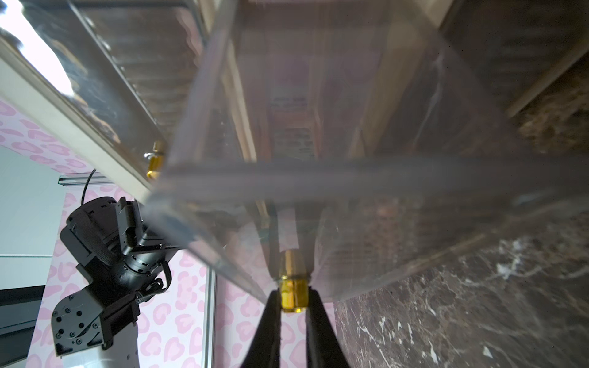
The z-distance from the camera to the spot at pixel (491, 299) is 14.5 cm.
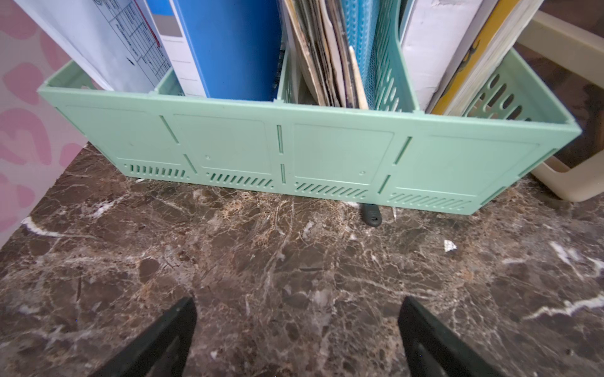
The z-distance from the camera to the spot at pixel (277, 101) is 12.5 cm.
